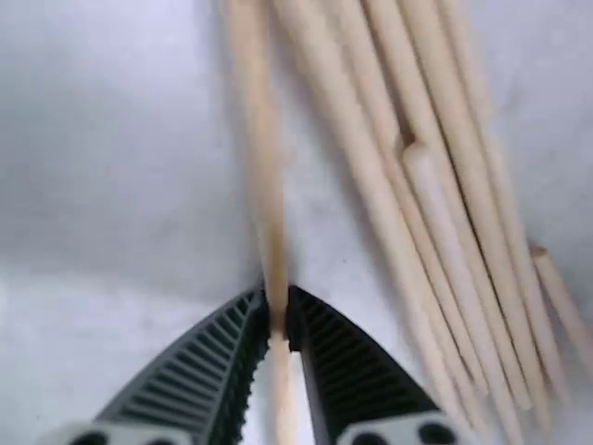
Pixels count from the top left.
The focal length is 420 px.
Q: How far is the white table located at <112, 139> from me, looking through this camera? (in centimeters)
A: I'd say 9.0cm.
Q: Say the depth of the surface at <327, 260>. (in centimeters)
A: That's 13.0cm.
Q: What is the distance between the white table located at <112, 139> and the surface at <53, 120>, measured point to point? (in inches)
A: Approximately 0.4in.
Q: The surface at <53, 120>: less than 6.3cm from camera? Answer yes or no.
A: no
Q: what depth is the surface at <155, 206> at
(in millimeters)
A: Roughly 103mm.
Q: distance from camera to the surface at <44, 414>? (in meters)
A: I'd say 0.153m.
